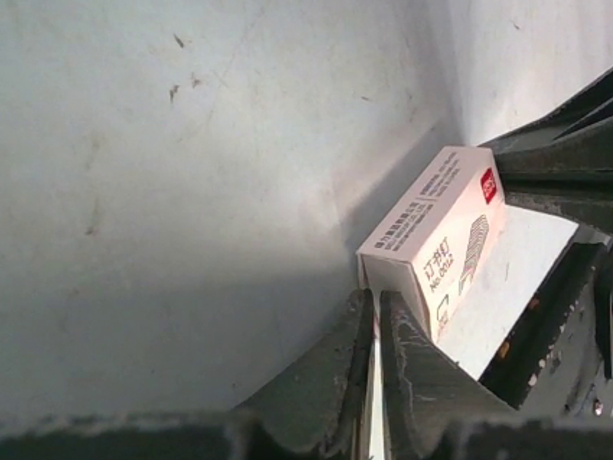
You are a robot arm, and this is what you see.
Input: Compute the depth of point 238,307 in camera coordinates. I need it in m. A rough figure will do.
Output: 0.12 m or so.
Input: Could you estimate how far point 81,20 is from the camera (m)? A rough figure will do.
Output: 0.09 m.
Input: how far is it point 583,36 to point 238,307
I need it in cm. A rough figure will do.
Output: About 27 cm apart.
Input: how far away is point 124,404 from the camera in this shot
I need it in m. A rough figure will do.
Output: 0.10 m, roughly.
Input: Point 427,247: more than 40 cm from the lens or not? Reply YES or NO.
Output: NO
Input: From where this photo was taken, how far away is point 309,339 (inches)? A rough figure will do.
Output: 5 in from the camera.
